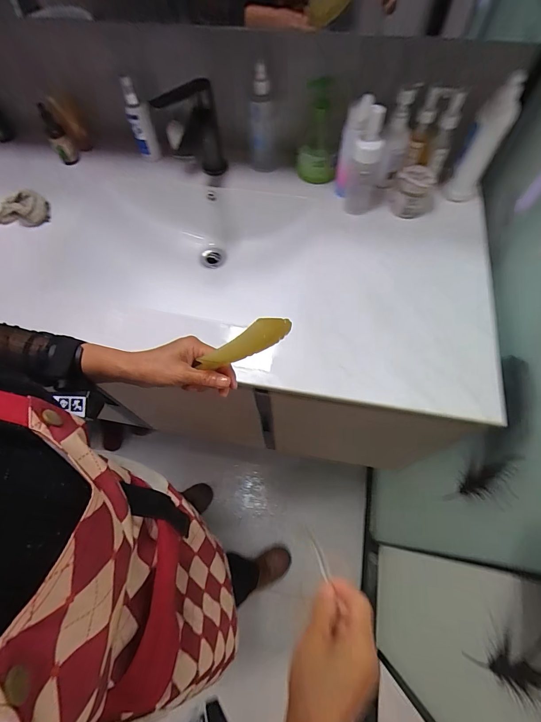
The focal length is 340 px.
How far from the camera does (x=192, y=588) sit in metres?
0.58

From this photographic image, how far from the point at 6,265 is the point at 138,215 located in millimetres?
290

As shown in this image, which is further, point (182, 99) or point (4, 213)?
point (4, 213)

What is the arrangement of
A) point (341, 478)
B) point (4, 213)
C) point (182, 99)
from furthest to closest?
point (341, 478), point (4, 213), point (182, 99)

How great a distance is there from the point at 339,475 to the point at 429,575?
15.28 inches

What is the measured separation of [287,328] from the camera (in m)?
0.33

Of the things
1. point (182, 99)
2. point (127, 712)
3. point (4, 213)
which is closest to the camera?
point (127, 712)

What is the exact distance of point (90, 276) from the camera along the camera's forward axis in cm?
77.0

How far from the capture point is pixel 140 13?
18.35 inches

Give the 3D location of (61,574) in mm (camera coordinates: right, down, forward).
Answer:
(-109, 112, 179)

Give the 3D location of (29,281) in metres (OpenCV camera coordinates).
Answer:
(-0.516, -0.171, 0.736)

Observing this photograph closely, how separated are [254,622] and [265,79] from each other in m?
1.40

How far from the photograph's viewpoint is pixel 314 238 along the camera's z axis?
28.46 inches

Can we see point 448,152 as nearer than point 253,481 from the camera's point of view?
Yes

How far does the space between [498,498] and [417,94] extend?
2.118 ft

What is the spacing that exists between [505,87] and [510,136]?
0.07 metres

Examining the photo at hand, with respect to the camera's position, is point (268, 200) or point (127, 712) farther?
point (268, 200)

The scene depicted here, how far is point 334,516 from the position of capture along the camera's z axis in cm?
123.8

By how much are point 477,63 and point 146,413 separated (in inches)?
35.86

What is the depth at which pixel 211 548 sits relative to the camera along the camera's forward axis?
0.67 meters

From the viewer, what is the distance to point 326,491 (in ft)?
4.14

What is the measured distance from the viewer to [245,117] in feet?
2.13

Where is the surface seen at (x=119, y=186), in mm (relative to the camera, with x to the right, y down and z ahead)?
(-327, -378, 744)
